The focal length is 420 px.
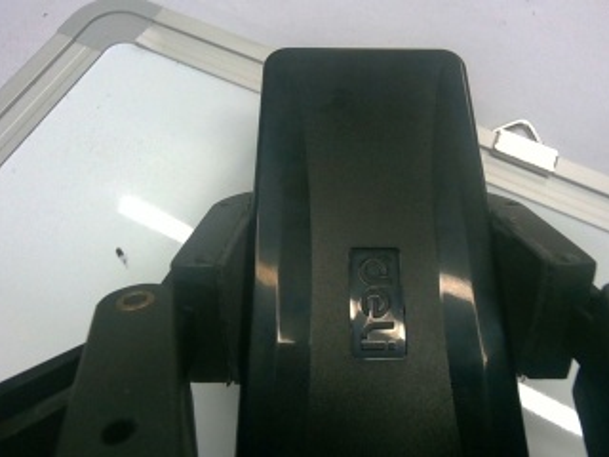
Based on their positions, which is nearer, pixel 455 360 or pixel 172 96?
pixel 455 360

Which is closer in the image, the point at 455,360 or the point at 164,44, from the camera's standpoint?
the point at 455,360

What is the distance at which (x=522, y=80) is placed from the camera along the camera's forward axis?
144 mm

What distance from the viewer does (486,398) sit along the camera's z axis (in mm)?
64

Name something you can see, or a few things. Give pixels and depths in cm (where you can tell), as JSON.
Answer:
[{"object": "black whiteboard eraser", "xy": [368, 237], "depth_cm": 7.6}, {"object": "small metal hanger clip", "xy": [524, 145]}]

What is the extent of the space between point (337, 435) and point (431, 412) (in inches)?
0.59

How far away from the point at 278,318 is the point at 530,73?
0.444 feet

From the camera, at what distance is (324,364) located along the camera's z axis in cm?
6.8

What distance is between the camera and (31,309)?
11.1 centimetres

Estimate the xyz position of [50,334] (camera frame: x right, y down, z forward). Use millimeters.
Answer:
(-63, 27, 108)

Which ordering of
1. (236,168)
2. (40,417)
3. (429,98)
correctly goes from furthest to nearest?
(236,168), (429,98), (40,417)

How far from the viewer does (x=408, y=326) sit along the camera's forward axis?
69 mm

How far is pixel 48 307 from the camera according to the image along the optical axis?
111mm

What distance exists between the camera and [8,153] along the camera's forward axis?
12.6 centimetres

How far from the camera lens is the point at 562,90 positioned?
14.2 cm

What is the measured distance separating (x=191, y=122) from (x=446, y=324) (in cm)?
9.7

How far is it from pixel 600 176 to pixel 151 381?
12.8 centimetres

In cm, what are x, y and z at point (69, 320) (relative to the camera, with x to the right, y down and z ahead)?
(-5.9, 2.3, 10.9)
